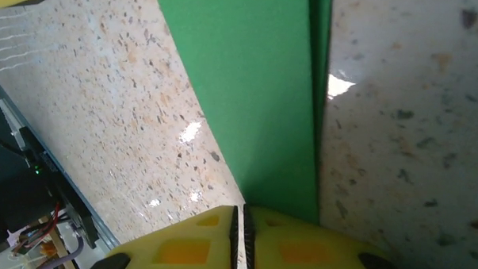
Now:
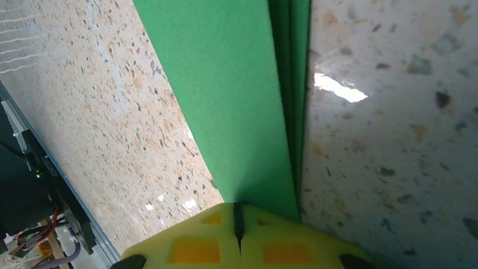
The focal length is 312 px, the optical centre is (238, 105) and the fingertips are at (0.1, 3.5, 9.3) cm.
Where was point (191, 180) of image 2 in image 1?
[191, 156]
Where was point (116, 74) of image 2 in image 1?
[110, 50]
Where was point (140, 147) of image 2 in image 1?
[138, 127]
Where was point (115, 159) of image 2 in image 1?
[113, 145]
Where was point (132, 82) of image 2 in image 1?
[126, 57]
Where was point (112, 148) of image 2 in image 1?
[110, 133]
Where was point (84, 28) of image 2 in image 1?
[74, 5]
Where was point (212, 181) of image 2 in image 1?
[213, 153]
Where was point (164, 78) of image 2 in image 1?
[159, 47]
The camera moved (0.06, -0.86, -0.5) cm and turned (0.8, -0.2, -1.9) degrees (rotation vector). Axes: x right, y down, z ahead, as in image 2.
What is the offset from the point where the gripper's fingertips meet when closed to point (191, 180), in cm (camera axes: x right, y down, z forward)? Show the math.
Match in image 1: (191, 156)
Lens distortion: small
Without the rotation = (191, 156) rotated by (-0.8, 0.2, 1.9) degrees = (190, 159)
Disparity in y = 159 - 180 = -21 px
Pixels from centre = 159 - 105 = 54 px
Depth = (focal length · move down - pixels from centre · move ahead) / disparity = (312 · (-0.86) - 54 · (-0.5)) / (-21) = (-268.32 - (-27)) / (-21) = -241.32 / (-21) = 11.5 cm
Right of the camera = (x - centre x) · depth / focal length = (191 - 238) · 11.5 / 312 = -1.7 cm
Down from the camera = (y - centre y) · depth / focal length = (180 - 105) · 11.5 / 312 = 2.8 cm
From the fingertips = (right, down, depth) - fingertips = (-1.7, 2.8, 11.5) - (0.1, 3.5, 9.3) = (-1.8, -0.7, 2.2) cm
Between the fingers? no
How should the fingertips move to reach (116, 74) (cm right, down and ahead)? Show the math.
Match in image 1: (110, 50)
Lens distortion: small
Without the rotation = (110, 50) rotated by (-0.8, 0.2, 1.9) degrees = (113, 50)
Disparity in y = 50 - 74 = -24 px
Pixels from centre = 50 - 105 = -55 px
Depth = (focal length · move down - pixels from centre · move ahead) / disparity = (312 · (-0.86) - (-55) · (-0.5)) / (-24) = (-268.32 - 27.5) / (-24) = -295.82 / (-24) = 12.3 cm
Right of the camera = (x - centre x) · depth / focal length = (116 - 238) · 12.3 / 312 = -4.8 cm
Down from the camera = (y - centre y) · depth / focal length = (74 - 105) · 12.3 / 312 = -1.2 cm
From the fingertips = (right, down, depth) - fingertips = (-4.8, -1.2, 12.3) - (0.1, 3.5, 9.3) = (-4.9, -4.7, 3.0) cm
Between the fingers? no
